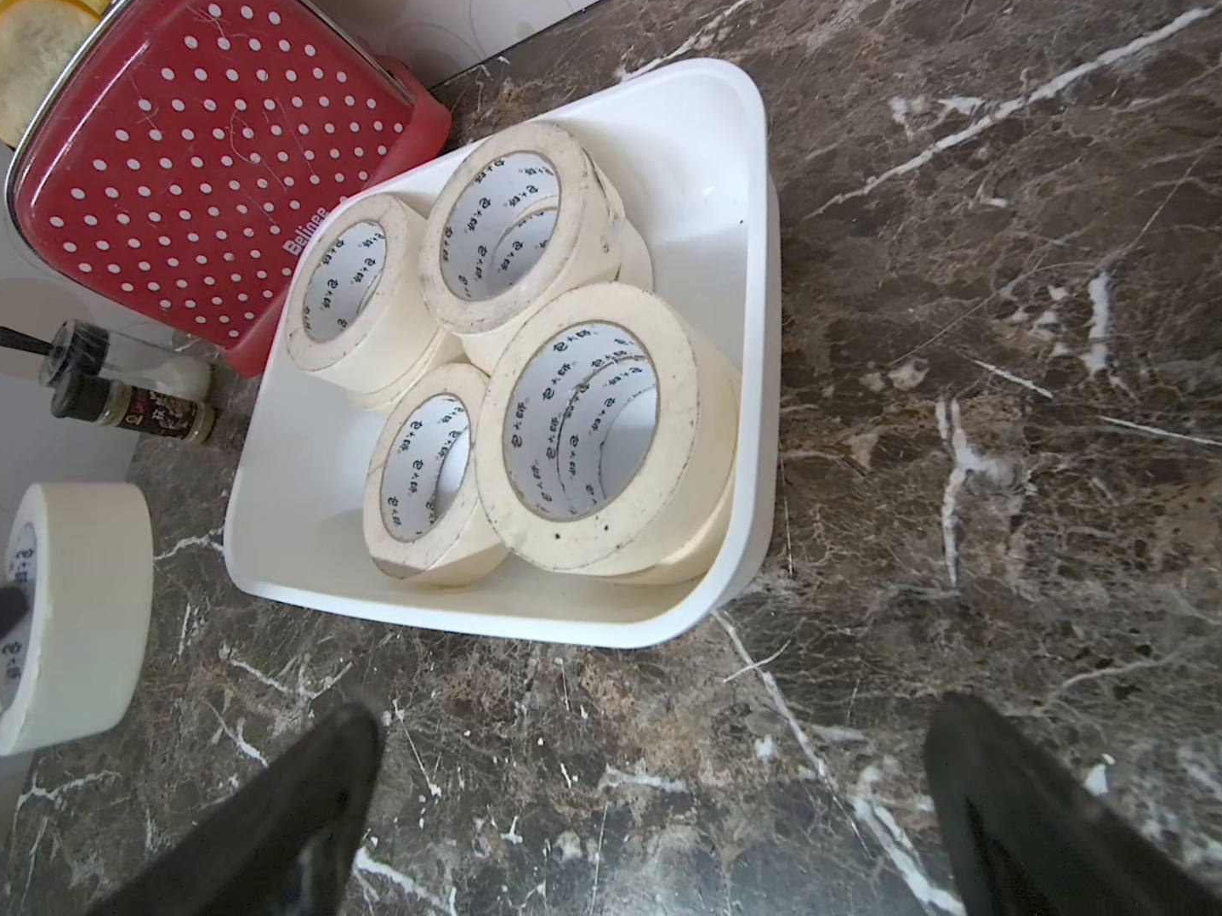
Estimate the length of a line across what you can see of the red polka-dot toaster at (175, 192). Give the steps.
Actual size ≈ 24.5 cm
Endpoints: (96, 291), (321, 12)
Size in pixels = √((321 − 96)² + (291 − 12)²) = 358 px
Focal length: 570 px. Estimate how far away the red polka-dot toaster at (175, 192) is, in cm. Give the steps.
Distance = focal length × actual size / size in pixels = 570 × 24.5 / 358 = 39.0 cm
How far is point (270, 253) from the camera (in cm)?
44.8
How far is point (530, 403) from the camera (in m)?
0.27
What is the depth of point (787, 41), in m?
0.34
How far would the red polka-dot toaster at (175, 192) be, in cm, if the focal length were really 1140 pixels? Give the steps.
Distance = focal length × actual size / size in pixels = 1140 × 24.5 / 358 = 78.0 cm
